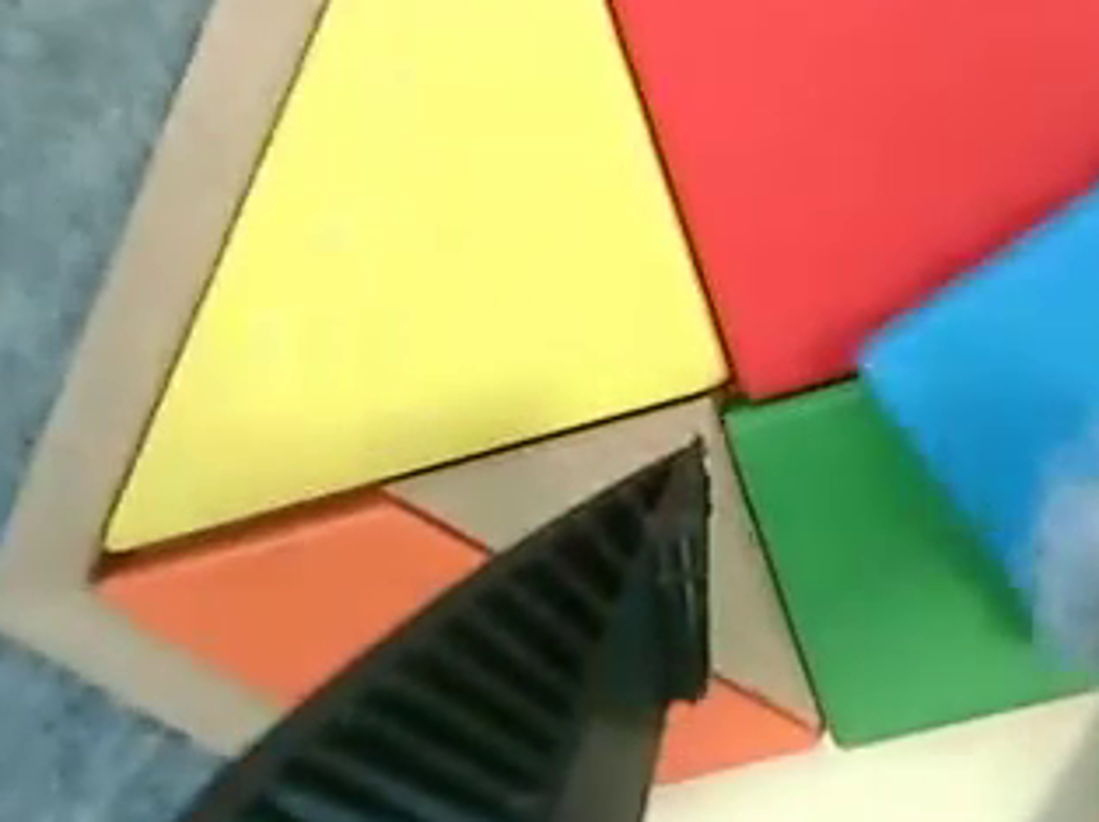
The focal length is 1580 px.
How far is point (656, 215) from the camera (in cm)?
14.7
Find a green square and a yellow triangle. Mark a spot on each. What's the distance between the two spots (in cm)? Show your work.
Green square: at (880, 589), depth ≈ 15.1 cm
Yellow triangle: at (439, 183), depth ≈ 15.0 cm
Difference across the image ≈ 5.7 cm
Depth difference = 15.1 - 15.0 = 0.1 cm
Straight-line distance = sqrt(difference across the image^2 + depth difference^2) = sqrt(5.7^2 + 0.1^2) = 5.7 cm
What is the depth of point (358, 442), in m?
0.157
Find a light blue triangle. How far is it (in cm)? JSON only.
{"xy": [1051, 341], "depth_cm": 13.4}
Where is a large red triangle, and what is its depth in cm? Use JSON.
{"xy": [932, 82], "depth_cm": 14.0}
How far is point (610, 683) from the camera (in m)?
0.108
